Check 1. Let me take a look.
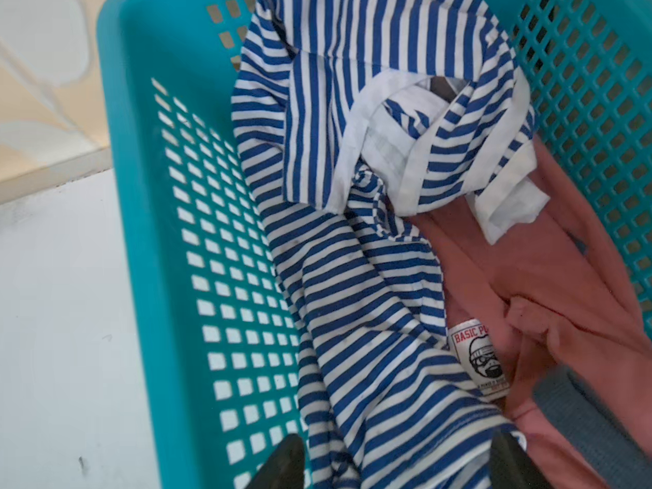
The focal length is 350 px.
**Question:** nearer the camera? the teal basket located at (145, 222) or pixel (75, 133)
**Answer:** the teal basket located at (145, 222)

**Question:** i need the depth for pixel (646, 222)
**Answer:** 6.4 inches

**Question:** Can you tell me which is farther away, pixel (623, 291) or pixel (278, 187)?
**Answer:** pixel (278, 187)

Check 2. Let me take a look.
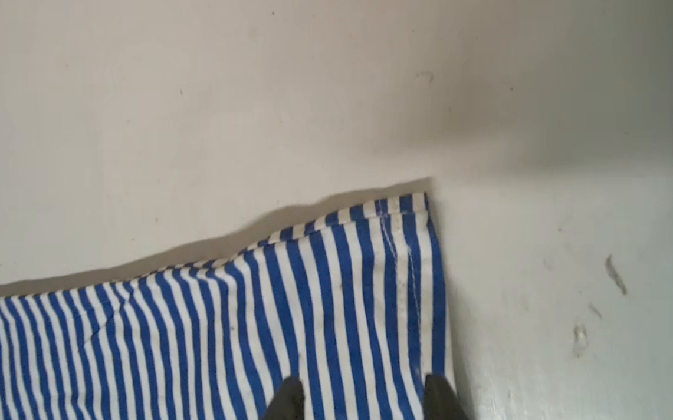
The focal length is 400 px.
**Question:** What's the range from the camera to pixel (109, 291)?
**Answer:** 7.6 inches

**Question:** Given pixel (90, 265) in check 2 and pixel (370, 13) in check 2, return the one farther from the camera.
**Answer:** pixel (90, 265) in check 2

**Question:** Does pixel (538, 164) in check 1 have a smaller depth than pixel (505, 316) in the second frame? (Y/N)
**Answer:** N

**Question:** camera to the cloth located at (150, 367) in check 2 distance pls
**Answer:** 7.7 inches

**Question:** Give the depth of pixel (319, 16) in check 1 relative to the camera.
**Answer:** 7.9 inches

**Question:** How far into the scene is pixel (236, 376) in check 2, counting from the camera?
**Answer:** 7.1 inches

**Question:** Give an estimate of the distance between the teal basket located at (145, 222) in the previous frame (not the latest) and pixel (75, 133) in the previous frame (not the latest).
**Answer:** 8.4 inches

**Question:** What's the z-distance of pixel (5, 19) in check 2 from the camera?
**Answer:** 7.6 inches

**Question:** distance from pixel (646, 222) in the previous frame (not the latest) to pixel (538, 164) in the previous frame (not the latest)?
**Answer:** 2.7 inches

